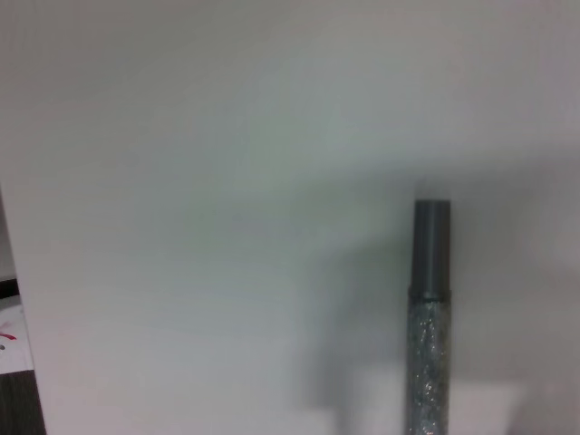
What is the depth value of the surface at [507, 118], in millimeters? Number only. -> 183
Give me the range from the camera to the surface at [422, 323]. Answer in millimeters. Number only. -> 176
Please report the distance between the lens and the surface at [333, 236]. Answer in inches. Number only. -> 7.6
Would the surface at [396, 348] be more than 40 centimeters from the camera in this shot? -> No
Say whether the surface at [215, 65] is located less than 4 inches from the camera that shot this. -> No
